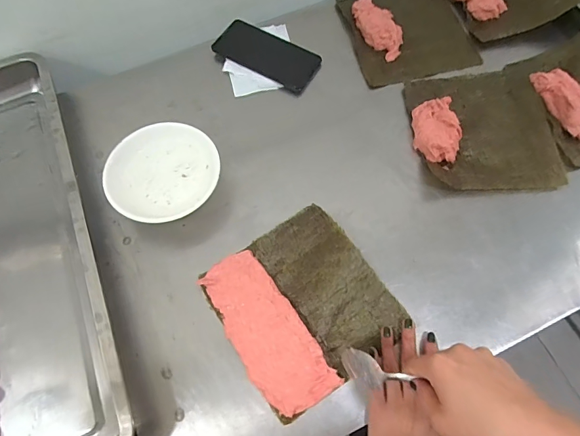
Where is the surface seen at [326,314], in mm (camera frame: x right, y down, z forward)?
(43, 114, 463)

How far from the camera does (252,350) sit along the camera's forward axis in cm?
44.5

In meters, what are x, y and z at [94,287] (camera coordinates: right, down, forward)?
(-0.219, 0.077, 0.440)

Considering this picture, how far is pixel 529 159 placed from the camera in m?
0.54

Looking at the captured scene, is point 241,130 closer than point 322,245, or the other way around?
point 322,245

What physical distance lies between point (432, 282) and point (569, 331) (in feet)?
3.32

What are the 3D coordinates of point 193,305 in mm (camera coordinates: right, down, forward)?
(-116, 105, 475)

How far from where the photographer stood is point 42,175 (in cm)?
54.3

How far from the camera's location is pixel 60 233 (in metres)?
0.51

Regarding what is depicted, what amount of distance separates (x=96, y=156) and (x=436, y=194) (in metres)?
0.48

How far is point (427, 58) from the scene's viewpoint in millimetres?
621

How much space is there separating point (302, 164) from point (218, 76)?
20.4 cm

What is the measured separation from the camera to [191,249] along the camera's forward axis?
50.5cm

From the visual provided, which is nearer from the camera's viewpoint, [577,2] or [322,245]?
[322,245]

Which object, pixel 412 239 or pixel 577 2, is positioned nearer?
pixel 412 239

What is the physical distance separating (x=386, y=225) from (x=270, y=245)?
15.3 cm

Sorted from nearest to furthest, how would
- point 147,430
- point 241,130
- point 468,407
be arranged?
point 468,407 < point 147,430 < point 241,130

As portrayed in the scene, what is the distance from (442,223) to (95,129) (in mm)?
514

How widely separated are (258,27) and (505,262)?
0.51m

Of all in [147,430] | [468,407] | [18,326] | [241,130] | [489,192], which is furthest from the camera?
[241,130]

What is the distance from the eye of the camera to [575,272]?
0.48 m

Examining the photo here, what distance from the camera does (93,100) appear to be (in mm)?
621

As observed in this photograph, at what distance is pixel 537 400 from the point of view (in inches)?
10.96
